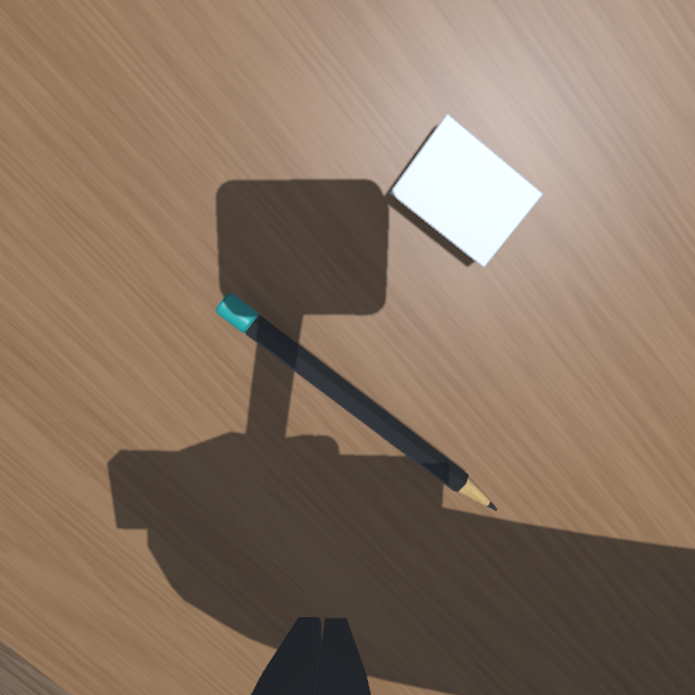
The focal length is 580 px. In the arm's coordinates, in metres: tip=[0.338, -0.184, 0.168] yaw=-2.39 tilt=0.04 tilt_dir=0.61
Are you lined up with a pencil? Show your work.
Pencil: pixel (348, 397)
Where the gripper would land: (364, 418)
Error right in the image ≈ -0.005 m
Error up in the image ≈ 0.009 m
Image right, in the arm's axes = (cos(yaw), sin(yaw)) = (cos(-2.39), sin(-2.39)) = (-0.731, -0.683)
Image up, in the arm's axes = (-sin(yaw), cos(yaw)) = (0.683, -0.731)
Move = error right * image right + error up * image up = -0.005 * (-0.731, -0.683) + 0.009 * (0.683, -0.731) = (0.010, -0.003) m
Goal = tip + move = (0.338, -0.184) + (0.010, -0.003) = (0.348, -0.187) m
Length of the move = sqrt(0.010^2 + (-0.003)^2) = 0.010 m
Lined up (within 0.02 m)? 0.010 < 0.02, so yes
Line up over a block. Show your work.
Block: pixel (466, 191)
Where the gripper would land: (364, 418)
Error right in the image ≈ 0.033 m
Error up in the image ≈ 0.084 m
Image right, in the arm's axes = (cos(yaw), sin(yaw)) = (cos(-2.39), sin(-2.39)) = (-0.731, -0.683)
Image up, in the arm's axes = (-sin(yaw), cos(yaw)) = (0.683, -0.731)
Move = error right * image right + error up * image up = 0.033 * (-0.731, -0.683) + 0.084 * (0.683, -0.731) = (0.033, -0.084) m
Goal = tip + move = (0.338, -0.184) + (0.033, -0.084) = (0.371, -0.268) m
Length of the move = sqrt(0.033^2 + (-0.084)^2) = 0.090 m
Lined up to begin with (within 0.02 m)? 0.090 >= 0.02, so no
